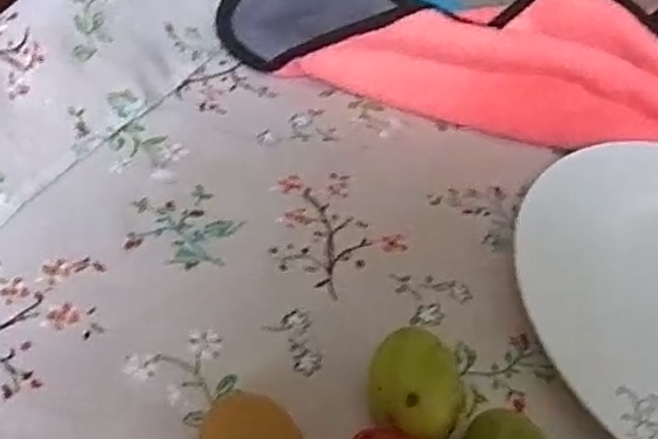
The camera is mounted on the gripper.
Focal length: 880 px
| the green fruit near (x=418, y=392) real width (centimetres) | 3.1 |
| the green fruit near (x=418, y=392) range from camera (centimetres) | 25.2 |
